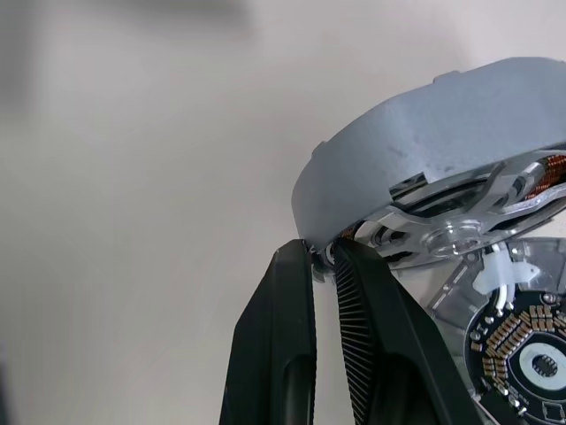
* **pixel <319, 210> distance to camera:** 8.3 cm.
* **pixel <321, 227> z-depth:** 8.4 cm.
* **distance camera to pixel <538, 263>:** 12.8 cm.
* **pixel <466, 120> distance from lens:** 6.7 cm.
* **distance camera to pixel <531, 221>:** 11.2 cm.
